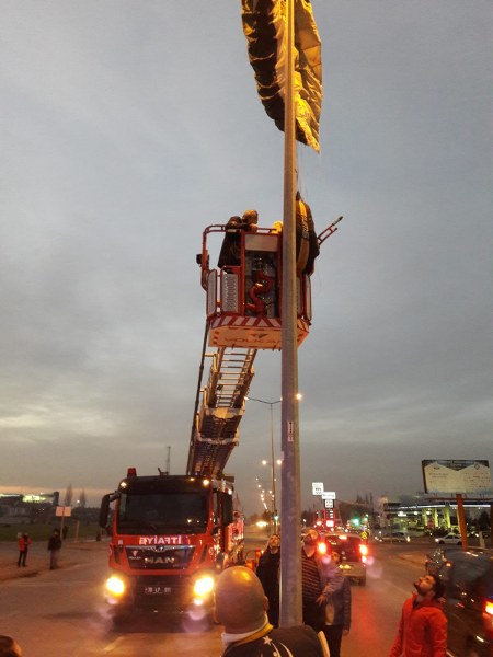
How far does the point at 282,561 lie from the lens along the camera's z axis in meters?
5.47

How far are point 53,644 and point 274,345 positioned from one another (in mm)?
6095

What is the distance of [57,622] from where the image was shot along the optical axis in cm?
1136

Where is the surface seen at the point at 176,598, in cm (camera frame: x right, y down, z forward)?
(-125, 484, 1009)

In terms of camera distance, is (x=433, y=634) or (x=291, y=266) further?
(x=291, y=266)

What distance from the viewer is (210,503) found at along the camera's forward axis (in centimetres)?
1136

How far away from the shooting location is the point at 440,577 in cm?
796

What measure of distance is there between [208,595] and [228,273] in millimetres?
5856

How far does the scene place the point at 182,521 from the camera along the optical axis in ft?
35.8

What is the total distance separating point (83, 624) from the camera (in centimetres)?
1109

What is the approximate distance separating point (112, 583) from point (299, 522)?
6253 millimetres

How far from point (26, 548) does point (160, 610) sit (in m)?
17.9

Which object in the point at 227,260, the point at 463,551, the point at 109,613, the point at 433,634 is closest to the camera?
the point at 433,634

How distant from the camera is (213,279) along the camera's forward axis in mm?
9203

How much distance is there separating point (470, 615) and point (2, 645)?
6031mm

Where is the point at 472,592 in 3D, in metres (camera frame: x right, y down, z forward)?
(2.72, 3.18, 6.77)

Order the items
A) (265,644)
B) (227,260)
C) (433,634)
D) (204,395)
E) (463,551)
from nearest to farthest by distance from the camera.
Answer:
(265,644)
(433,634)
(463,551)
(227,260)
(204,395)

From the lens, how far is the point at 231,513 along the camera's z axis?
42.2 feet

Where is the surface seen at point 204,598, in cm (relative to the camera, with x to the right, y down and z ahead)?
(-76, 486, 1013)

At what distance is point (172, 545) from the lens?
34.4ft

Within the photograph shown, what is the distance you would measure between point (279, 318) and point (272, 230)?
5.84 feet

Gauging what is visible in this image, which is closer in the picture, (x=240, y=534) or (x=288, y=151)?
(x=288, y=151)

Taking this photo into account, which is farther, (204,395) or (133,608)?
(204,395)
